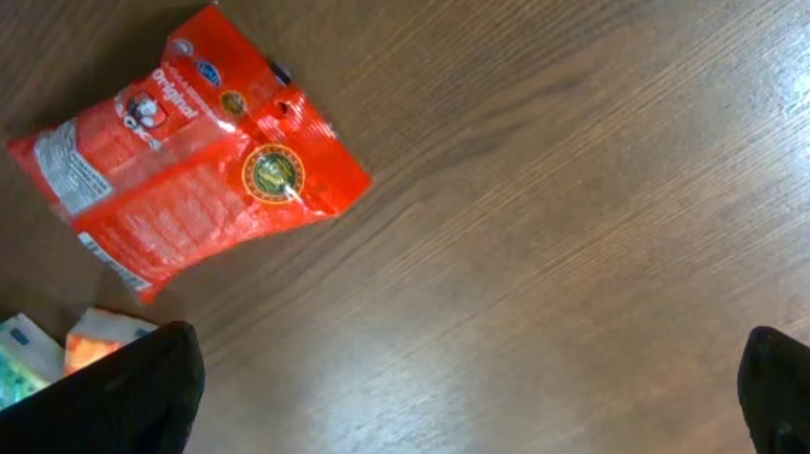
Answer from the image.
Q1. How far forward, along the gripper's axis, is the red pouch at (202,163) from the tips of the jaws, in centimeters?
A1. ~16 centimeters

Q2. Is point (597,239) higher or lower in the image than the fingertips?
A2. higher

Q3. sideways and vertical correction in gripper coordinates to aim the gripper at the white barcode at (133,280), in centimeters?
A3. left 18 centimeters, then down 11 centimeters

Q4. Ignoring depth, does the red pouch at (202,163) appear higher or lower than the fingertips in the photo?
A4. higher

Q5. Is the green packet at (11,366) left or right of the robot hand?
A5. left

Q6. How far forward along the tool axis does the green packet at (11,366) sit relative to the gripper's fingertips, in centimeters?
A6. ~18 centimeters

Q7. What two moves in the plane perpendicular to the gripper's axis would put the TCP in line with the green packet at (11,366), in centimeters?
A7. left 28 centimeters, then down 19 centimeters

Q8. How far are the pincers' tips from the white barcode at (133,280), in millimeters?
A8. ~267 millimeters

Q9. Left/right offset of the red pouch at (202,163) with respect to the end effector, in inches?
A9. left 5 inches

